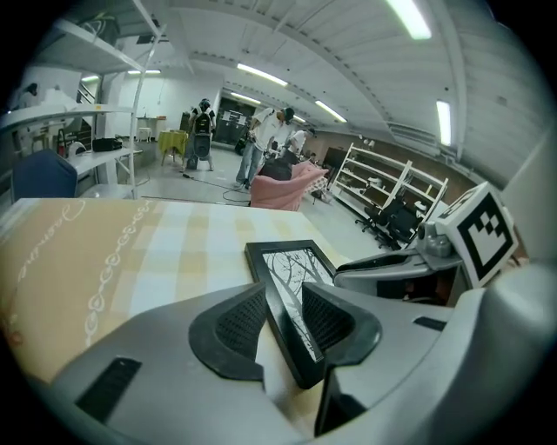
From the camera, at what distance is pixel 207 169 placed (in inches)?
104.06

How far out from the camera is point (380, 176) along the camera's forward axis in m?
3.239

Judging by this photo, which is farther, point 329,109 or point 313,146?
point 313,146

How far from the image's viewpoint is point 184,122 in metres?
3.153

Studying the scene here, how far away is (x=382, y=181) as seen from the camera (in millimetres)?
3189

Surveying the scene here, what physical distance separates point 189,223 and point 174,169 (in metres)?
3.079

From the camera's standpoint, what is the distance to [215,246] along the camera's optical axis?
0.535ft

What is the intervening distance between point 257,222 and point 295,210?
1.292 metres

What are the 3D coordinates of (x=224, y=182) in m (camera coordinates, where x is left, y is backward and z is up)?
(1.101, -2.354, 0.760)

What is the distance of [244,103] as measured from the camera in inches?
186.22

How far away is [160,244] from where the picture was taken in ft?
0.426

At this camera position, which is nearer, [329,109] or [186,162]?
[186,162]

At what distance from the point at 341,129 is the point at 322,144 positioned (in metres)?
1.007

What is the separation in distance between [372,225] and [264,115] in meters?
3.367

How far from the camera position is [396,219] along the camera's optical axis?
2.433 meters

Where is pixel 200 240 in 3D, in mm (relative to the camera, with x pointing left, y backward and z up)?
(111, -161, -26)

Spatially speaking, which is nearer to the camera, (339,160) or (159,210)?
(159,210)
